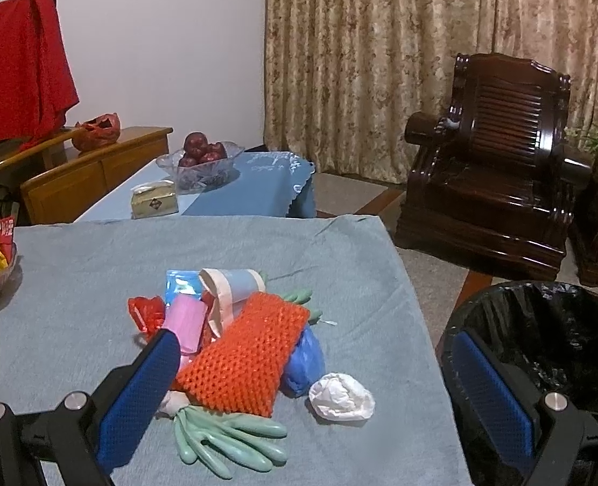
> What distance is pixel (368, 456) from the camera at? Reply in plain English.
I'd estimate 0.9 ft.
> need distance pixel (368, 456) to pixel (218, 104)
Reply in plain English.
That's roughly 8.0 ft.
> Guess how far pixel (511, 309) is from the lens. Reply in plain English.
1.4 ft from the camera.
> Is pixel (276, 0) more distant from the camera than 3 ft? Write 1 for yes and 0 for no.
1
> Is pixel (485, 86) at a shallower depth than pixel (428, 47)? Write 1 for yes and 0 for no.
1
> Of pixel (483, 161) and pixel (218, 104), which is a longer way from the camera? Reply in plain English.
Pixel (218, 104) is the more distant one.
